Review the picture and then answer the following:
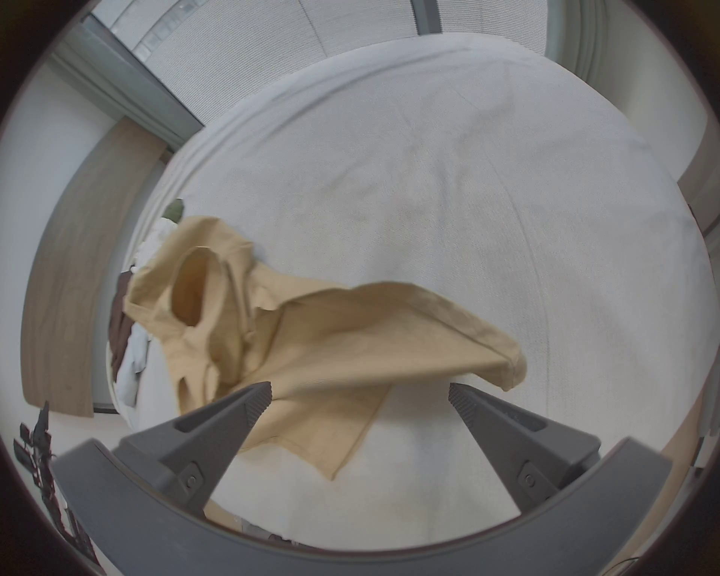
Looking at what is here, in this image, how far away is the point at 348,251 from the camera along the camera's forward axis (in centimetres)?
18.9

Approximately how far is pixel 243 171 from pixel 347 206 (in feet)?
0.910

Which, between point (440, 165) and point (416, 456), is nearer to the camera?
point (416, 456)

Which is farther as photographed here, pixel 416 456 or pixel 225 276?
pixel 225 276

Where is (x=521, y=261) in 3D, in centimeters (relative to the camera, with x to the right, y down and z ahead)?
(13.9, -2.3, 13.6)

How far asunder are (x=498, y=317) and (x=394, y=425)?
0.120m

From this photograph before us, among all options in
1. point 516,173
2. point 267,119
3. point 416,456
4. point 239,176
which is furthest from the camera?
point 267,119

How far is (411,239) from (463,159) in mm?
125

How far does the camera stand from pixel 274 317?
0.546ft

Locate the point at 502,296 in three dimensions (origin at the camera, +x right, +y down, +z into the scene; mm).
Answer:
(115, 6, 135)

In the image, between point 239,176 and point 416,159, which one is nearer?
point 416,159

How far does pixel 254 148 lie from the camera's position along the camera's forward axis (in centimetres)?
33.1

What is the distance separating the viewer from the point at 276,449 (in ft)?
0.514

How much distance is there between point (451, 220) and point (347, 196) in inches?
4.62

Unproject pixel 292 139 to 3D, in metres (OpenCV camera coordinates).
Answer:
(-0.122, -0.274, 0.292)

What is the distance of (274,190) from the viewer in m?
0.257

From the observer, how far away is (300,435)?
15.1 centimetres

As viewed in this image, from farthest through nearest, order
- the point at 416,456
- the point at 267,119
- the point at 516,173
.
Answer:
the point at 267,119
the point at 516,173
the point at 416,456

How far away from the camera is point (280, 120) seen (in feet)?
1.120

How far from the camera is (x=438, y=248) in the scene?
162 mm

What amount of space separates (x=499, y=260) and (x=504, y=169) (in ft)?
0.385

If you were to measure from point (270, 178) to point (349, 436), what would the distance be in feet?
1.172

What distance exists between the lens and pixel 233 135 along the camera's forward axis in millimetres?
418
